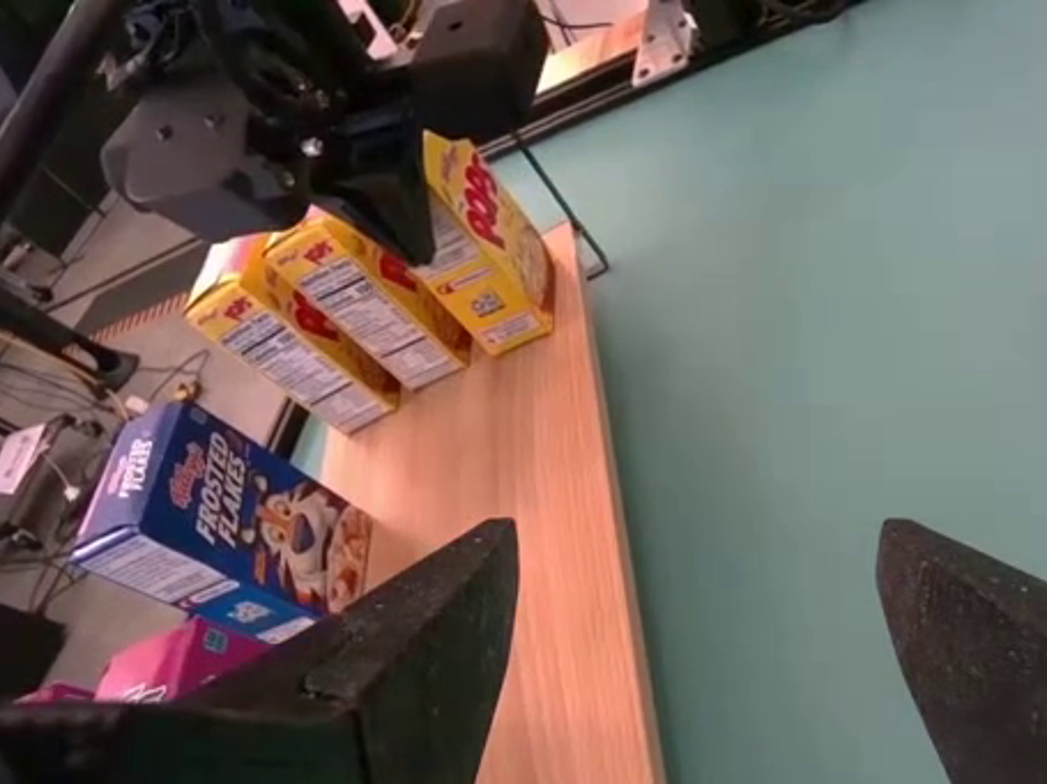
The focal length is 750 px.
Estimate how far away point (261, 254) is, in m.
0.39
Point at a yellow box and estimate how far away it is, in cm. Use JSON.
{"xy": [254, 313], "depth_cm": 39.4}
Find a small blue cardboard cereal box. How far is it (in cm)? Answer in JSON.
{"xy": [215, 529], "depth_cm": 31.7}
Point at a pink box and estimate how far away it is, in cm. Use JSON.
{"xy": [178, 658], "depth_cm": 22.5}
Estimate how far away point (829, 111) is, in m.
0.49
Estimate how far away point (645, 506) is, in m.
0.38
